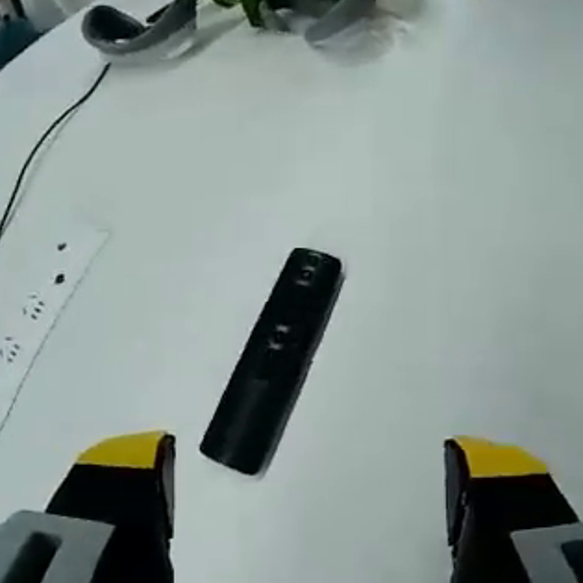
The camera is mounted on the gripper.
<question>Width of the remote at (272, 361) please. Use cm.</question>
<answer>4.0 centimeters</answer>
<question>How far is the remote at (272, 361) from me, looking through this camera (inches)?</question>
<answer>8.9 inches</answer>
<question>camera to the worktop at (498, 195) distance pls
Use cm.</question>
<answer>30.5 centimeters</answer>
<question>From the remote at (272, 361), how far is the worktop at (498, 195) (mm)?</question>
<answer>227 millimeters</answer>
